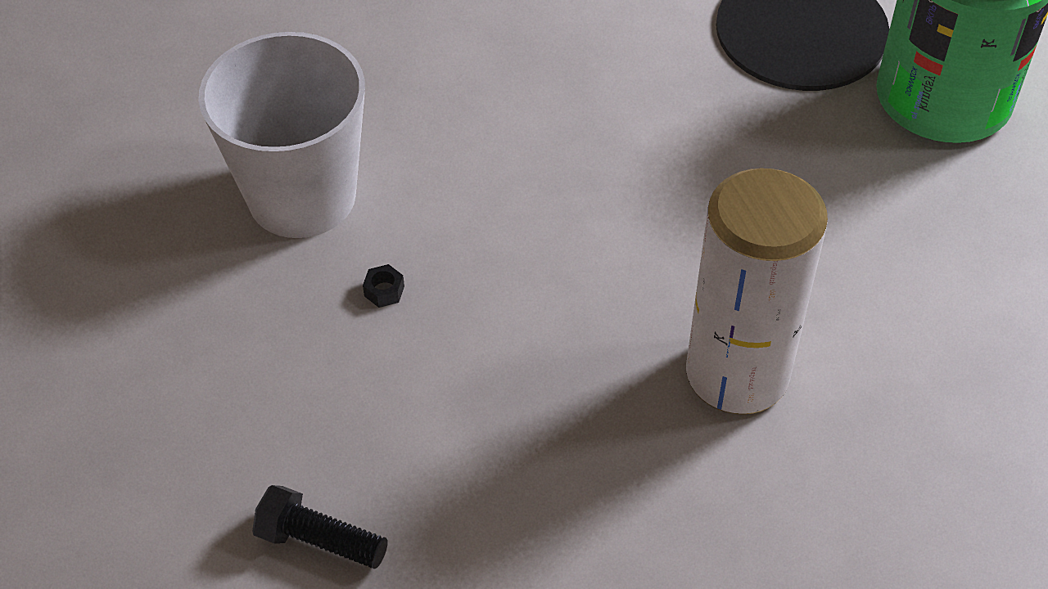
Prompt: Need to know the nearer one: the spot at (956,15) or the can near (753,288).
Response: Going with the can near (753,288).

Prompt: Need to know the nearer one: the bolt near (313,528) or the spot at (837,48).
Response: Going with the bolt near (313,528).

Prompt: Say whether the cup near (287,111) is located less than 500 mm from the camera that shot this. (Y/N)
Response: N

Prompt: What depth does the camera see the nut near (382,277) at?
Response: Maybe 820 mm.

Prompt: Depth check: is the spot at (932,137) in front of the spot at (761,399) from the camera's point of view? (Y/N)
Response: N

